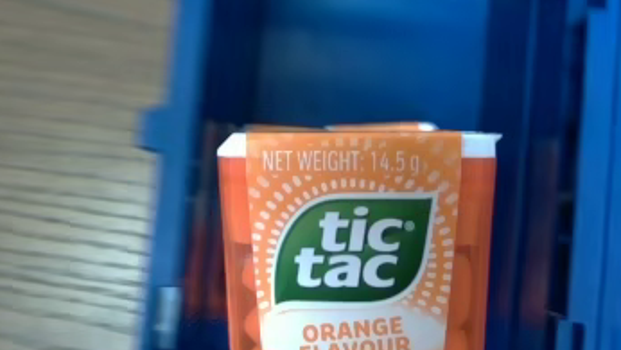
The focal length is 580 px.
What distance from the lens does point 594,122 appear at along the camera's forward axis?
127mm

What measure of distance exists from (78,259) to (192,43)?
111 mm

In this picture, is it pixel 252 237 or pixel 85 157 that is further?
pixel 85 157

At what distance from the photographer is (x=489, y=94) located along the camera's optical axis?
20.2 centimetres

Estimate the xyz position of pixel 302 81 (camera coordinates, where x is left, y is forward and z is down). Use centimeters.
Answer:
(0.2, 21.1, -3.3)

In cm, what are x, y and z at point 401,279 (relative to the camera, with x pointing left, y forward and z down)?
(-1.3, 8.2, 1.5)

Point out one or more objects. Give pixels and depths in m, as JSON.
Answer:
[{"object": "orange candy box", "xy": [358, 302], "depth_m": 0.082}]

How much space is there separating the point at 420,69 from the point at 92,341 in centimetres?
15.0

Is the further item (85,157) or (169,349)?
(85,157)

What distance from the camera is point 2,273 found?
0.21 meters

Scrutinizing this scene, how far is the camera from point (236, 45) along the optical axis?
6.44 inches

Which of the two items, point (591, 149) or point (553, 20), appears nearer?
point (591, 149)

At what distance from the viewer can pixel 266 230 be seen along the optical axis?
83 mm

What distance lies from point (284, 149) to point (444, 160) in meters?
0.02

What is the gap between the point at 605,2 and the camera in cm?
13.0

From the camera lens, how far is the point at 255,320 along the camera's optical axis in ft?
0.27

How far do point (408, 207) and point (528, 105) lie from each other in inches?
3.89

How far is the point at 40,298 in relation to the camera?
8.06 inches
